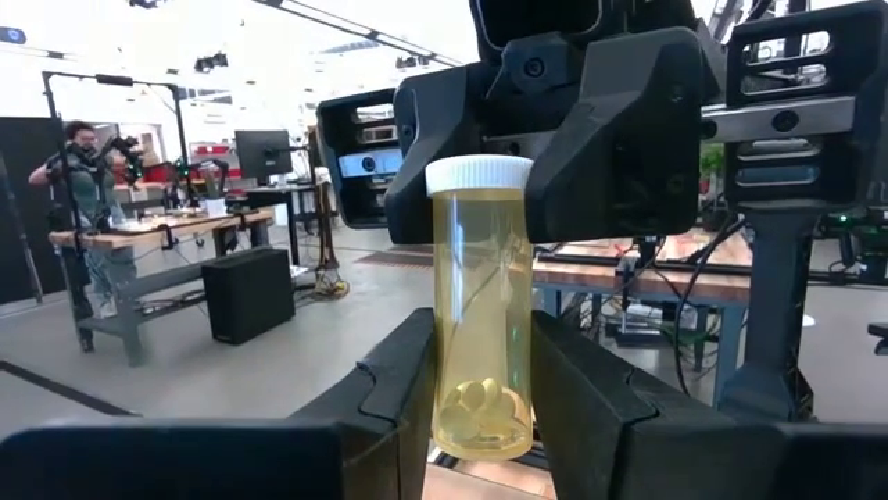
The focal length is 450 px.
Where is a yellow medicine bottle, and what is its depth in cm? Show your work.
Position in the image: (482, 425)
Edge pixels: (478, 154), (478, 460)
Apparent size = 460 − 154 = 306 px
Physical size ≈ 6.3 cm
Distance from the camera = focal length × physical size / apparent size = 450 × 6.3 / 306 = 9.3 cm
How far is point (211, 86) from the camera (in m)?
4.99
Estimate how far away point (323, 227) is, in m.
4.82
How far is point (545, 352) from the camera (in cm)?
8.6
